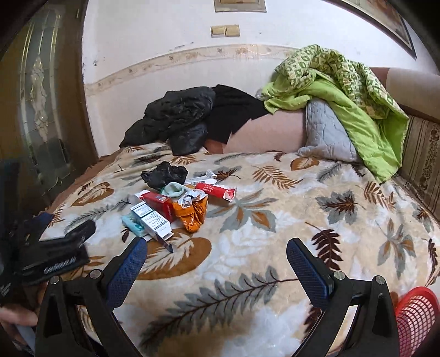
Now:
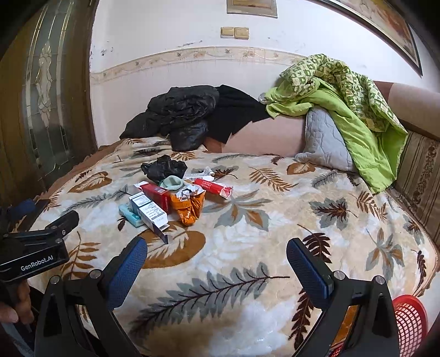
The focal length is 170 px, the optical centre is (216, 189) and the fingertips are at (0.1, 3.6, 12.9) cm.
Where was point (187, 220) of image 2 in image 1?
[191, 227]
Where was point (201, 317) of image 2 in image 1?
[211, 326]
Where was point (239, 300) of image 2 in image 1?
[249, 307]
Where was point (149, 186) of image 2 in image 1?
[150, 195]
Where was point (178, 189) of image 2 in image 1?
[179, 195]
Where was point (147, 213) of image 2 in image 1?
[150, 223]
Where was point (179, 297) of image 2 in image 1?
[187, 307]
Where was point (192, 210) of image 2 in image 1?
[195, 216]
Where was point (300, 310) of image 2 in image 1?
[312, 313]
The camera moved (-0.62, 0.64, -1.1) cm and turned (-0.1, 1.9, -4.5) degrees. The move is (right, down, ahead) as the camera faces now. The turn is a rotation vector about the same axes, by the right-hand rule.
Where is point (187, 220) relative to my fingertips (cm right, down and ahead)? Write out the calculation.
Match in image 1: (191, 227)
Lens distortion: small
Without the rotation = (191, 227) rotated by (0.1, -1.9, 4.5) degrees = (182, 225)
Parallax in x = 182 − 187 = -5 px, too small to triangulate
Estimated depth ≈ 30.8 cm
Right of the camera ≈ -5.4 cm
Down from the camera ≈ 5.8 cm
Offset = (right, down, depth) − fingertips = (-5.4, 5.8, 30.8) − (0.1, 3.6, 12.9) = (-5.5, 2.2, 17.9) cm
Is that point where the fingertips would close? no
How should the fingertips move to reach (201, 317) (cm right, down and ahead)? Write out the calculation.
Match in image 1: (211, 326)
Lens distortion: too large to triangulate
Estimated depth ≈ 16.7 cm
Right of the camera ≈ -1.9 cm
Down from the camera ≈ 16.0 cm
Offset = (right, down, depth) − fingertips = (-1.9, 16.0, 16.7) − (0.1, 3.6, 12.9) = (-2.0, 12.4, 3.8) cm
Is that point where the fingertips would close? no
